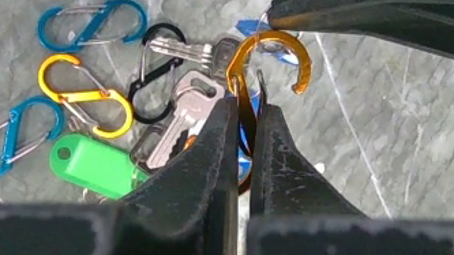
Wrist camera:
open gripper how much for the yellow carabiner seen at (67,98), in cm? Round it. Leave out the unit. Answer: 2
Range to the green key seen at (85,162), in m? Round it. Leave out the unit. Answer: 0.26
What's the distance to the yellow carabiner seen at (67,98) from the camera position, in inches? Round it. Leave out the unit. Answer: 10
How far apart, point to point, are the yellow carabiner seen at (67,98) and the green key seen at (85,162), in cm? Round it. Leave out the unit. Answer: 3
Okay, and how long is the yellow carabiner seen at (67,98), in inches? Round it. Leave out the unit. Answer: 2
